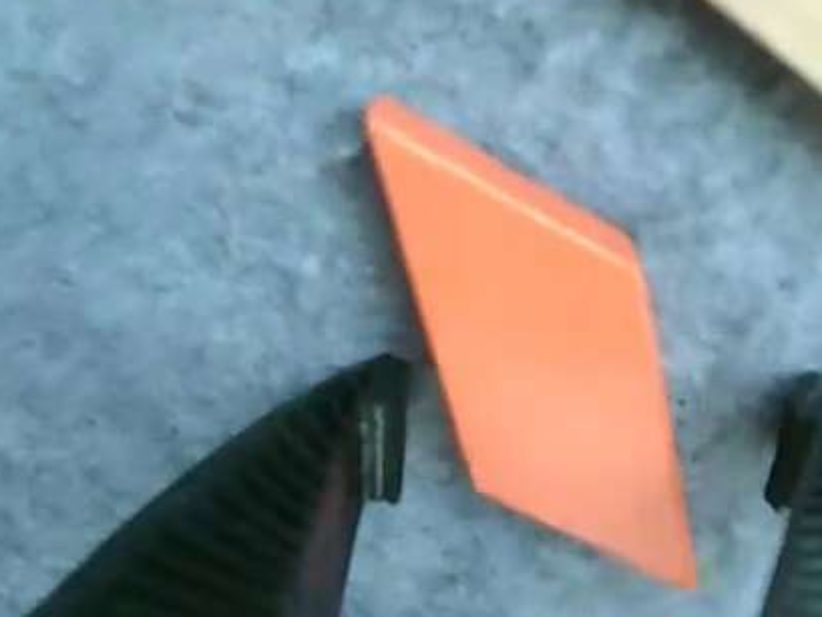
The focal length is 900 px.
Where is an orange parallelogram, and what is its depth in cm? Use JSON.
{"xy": [529, 292], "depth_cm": 10.0}
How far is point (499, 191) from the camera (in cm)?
9.5
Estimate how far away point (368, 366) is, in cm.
11.0
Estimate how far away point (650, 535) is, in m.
0.11
